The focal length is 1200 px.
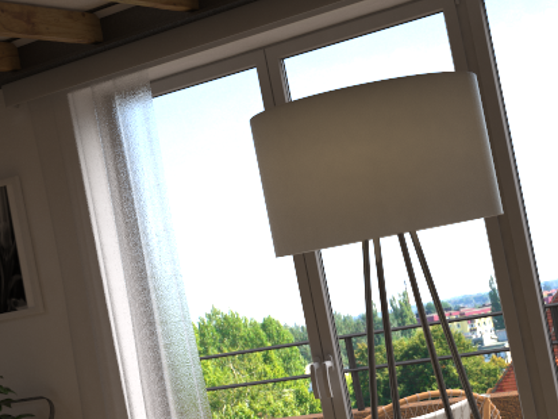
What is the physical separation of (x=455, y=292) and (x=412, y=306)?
178 mm

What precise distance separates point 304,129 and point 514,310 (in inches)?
83.8

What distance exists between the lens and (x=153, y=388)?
4588 millimetres

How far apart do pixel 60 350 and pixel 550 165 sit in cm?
215

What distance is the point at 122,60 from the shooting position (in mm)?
4552

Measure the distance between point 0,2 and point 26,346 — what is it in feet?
5.09

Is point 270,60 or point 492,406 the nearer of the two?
point 492,406

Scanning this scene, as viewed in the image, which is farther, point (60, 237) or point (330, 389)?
point (60, 237)

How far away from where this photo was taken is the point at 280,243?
7.55 feet

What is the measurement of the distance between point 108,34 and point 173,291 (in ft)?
3.30

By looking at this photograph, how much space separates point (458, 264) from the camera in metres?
4.24

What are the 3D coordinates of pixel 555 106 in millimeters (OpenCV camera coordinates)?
(931, -347, 4020)

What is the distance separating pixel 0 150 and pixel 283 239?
9.82 feet

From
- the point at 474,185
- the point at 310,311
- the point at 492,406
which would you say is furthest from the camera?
the point at 310,311

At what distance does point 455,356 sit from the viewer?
7.59ft

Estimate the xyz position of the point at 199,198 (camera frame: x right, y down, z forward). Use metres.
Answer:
(-0.32, -0.05, 4.80)

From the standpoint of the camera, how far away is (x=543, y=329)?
4076mm

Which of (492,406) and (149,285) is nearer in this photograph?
(492,406)

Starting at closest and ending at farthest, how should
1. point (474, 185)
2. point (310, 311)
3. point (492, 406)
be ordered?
1. point (474, 185)
2. point (492, 406)
3. point (310, 311)

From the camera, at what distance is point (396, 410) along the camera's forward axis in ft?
7.44

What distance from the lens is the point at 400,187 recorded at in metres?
2.16

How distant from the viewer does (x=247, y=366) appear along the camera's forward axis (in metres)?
4.73

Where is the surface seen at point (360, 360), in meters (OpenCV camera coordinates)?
(0.30, 0.56, 4.47)
